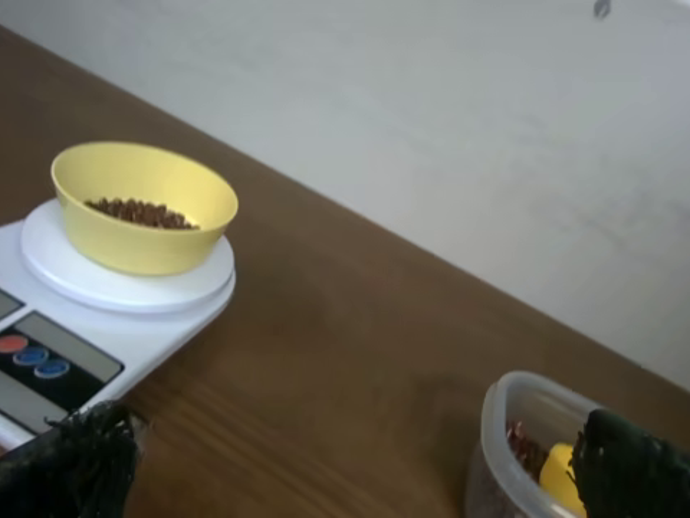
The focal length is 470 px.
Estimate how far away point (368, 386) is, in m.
0.369
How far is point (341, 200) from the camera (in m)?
0.649
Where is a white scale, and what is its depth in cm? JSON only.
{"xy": [40, 330], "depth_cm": 26.7}
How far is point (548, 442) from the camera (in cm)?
33.6
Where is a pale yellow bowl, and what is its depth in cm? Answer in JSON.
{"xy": [101, 170], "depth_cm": 34.8}
